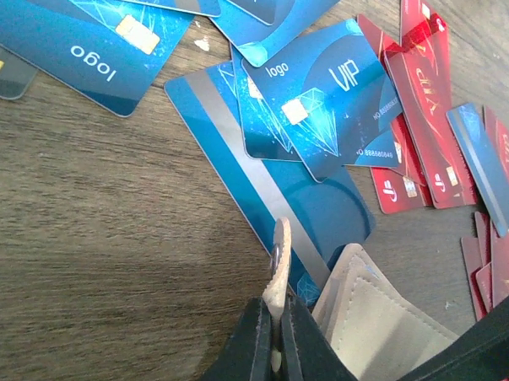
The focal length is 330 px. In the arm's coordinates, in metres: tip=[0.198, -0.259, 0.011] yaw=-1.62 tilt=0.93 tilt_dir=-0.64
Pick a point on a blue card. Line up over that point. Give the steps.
Blue card: at (89, 41)
Going straight down, the gripper lands at: (262, 316)
Error right in the image ≈ -0.057 m
Error up in the image ≈ 0.072 m
Image right, in the arm's axes = (cos(yaw), sin(yaw)) = (cos(-1.62), sin(-1.62)) = (-0.049, -0.999)
Image up, in the arm's axes = (-sin(yaw), cos(yaw)) = (0.999, -0.049)
Move = error right × image right + error up × image up = -0.057 × (-0.049, -0.999) + 0.072 × (0.999, -0.049) = (0.075, 0.053) m
Target = tip + move = (0.198, -0.259) + (0.075, 0.053) = (0.273, -0.206) m
Length of the move = √(0.075² + 0.053²) = 0.092 m
Lined up already (within 0.02 m)? 0.092 ≥ 0.02, so no
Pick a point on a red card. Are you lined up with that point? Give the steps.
Red card: at (414, 65)
Going straight down, the gripper lands at: (262, 316)
Error right in the image ≈ 0.105 m
Error up in the image ≈ 0.135 m
Image right, in the arm's axes = (cos(yaw), sin(yaw)) = (cos(-1.62), sin(-1.62)) = (-0.049, -0.999)
Image up, in the arm's axes = (-sin(yaw), cos(yaw)) = (0.999, -0.049)
Move = error right × image right + error up × image up = 0.105 × (-0.049, -0.999) + 0.135 × (0.999, -0.049) = (0.130, -0.112) m
Target = tip + move = (0.198, -0.259) + (0.130, -0.112) = (0.328, -0.371) m
Length of the move = √(0.130² + (-0.112)²) = 0.172 m
Lined up (within 0.02 m)? 0.172 ≥ 0.02, so no
